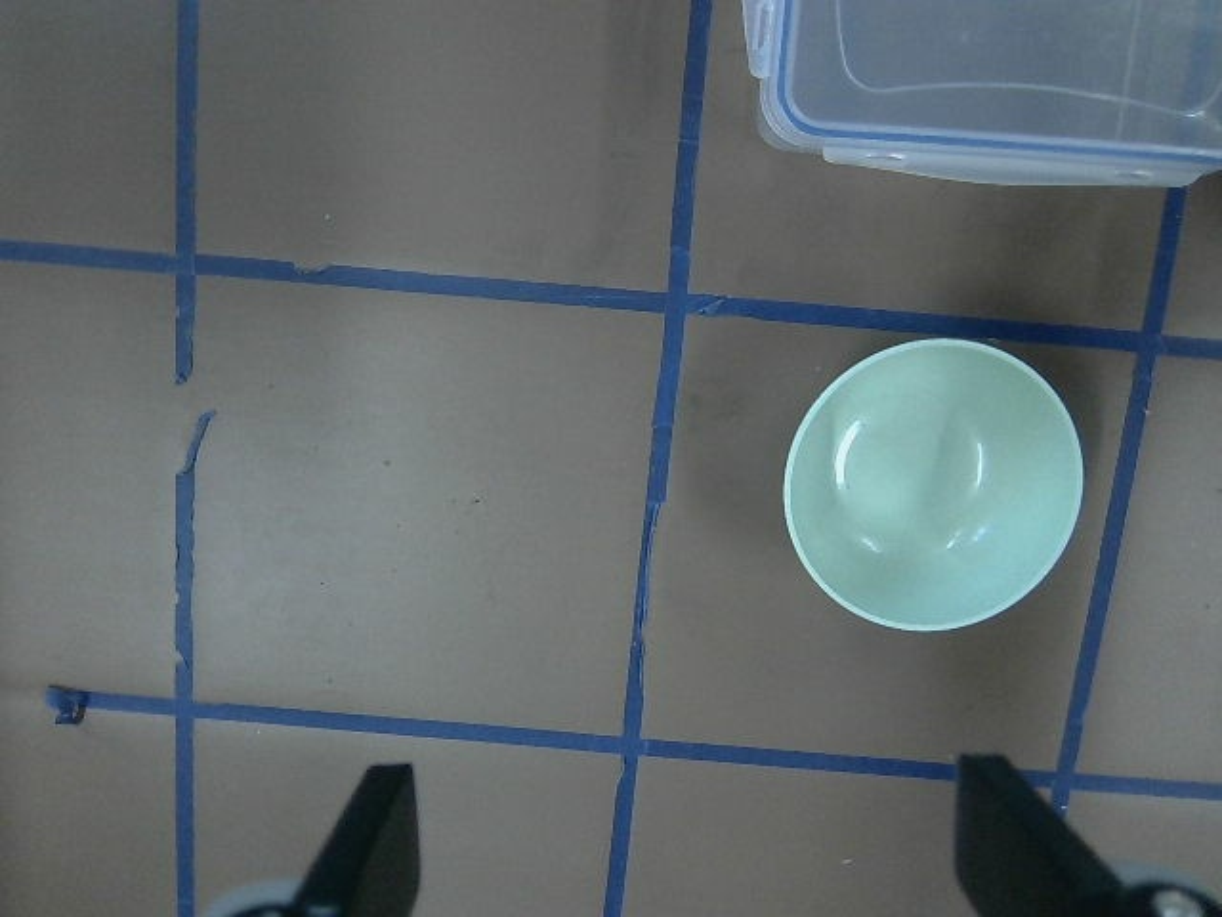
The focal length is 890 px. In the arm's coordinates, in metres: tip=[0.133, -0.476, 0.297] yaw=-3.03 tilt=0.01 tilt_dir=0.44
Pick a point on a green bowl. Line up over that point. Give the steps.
Green bowl: at (936, 463)
Where the gripper would land: (647, 501)
Gap right in the picture ≈ 0.146 m
Gap up in the picture ≈ 0.018 m
Picture right, in the arm's axes = (cos(yaw), sin(yaw)) = (cos(-3.03), sin(-3.03)) = (-0.994, -0.111)
Picture up, in the arm's axes = (-sin(yaw), cos(yaw)) = (0.111, -0.994)
Move = gap right * picture right + gap up * picture up = 0.146 * (-0.994, -0.111) + 0.018 * (0.111, -0.994) = (-0.143, -0.034) m
New position = tip + move = (0.133, -0.476) + (-0.143, -0.034) = (-0.010, -0.510) m
Length of the move = sqrt((-0.143)^2 + (-0.034)^2) = 0.147 m
Lined up already (within 0.02 m)? 0.147 >= 0.02, so no
